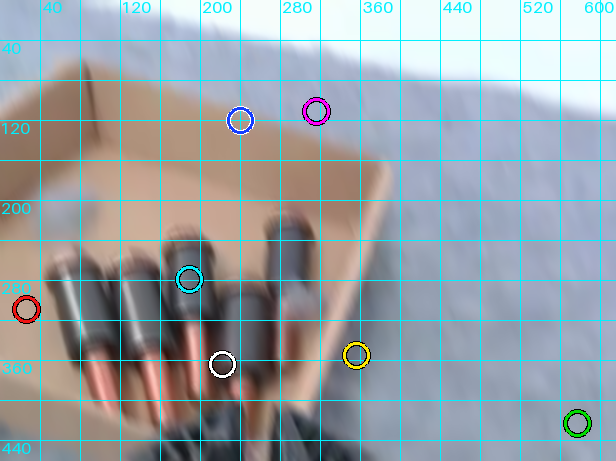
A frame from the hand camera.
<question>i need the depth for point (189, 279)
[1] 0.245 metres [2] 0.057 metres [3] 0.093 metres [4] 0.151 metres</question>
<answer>[1] 0.245 metres</answer>
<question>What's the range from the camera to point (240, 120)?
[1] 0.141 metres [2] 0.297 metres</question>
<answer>[2] 0.297 metres</answer>
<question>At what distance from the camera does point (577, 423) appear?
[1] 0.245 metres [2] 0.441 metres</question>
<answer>[1] 0.245 metres</answer>
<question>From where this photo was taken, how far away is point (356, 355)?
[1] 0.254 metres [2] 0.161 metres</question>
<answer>[1] 0.254 metres</answer>
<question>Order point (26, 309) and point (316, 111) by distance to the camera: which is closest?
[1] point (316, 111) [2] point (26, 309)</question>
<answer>[2] point (26, 309)</answer>
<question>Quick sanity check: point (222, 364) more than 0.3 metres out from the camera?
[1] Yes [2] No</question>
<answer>[2] No</answer>
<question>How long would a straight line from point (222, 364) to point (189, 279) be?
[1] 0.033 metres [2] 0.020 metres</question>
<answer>[1] 0.033 metres</answer>
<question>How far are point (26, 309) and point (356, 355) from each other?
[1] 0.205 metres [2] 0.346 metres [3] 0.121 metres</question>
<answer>[3] 0.121 metres</answer>
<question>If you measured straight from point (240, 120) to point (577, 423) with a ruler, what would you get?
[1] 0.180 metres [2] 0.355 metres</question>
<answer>[1] 0.180 metres</answer>
